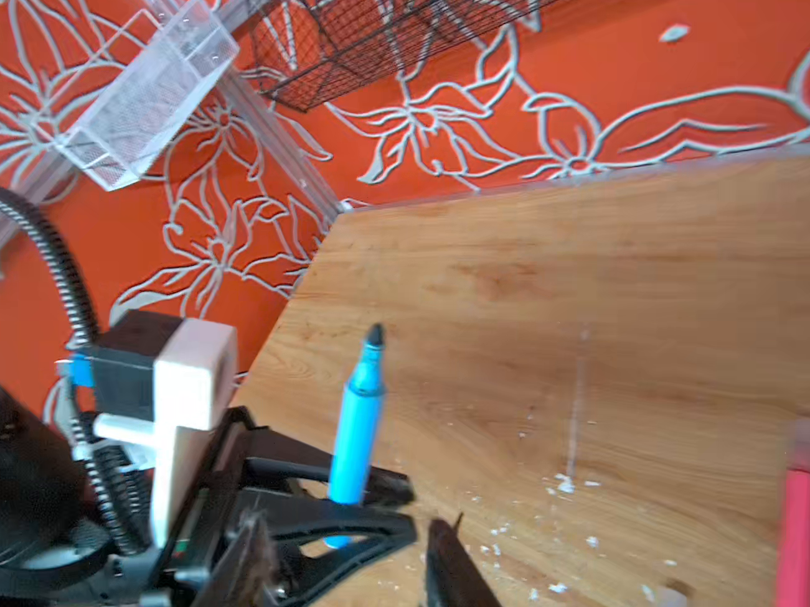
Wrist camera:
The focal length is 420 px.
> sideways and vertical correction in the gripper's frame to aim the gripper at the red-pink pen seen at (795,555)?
Right 28.9 centimetres, down 16.5 centimetres
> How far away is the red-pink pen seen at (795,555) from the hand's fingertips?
About 34.9 centimetres
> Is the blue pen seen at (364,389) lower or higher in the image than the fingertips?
Higher
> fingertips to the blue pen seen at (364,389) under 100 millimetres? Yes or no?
Yes
